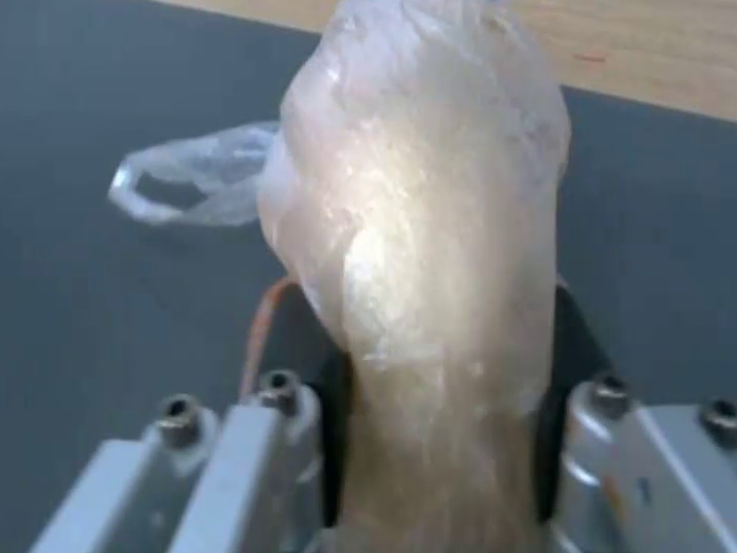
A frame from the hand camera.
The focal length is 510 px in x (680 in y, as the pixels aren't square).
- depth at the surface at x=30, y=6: 0.27 m
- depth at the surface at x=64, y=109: 0.22 m
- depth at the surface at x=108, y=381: 0.15 m
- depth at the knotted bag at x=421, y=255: 0.09 m
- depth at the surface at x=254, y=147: 0.20 m
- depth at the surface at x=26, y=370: 0.16 m
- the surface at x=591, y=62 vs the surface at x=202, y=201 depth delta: 0.03 m
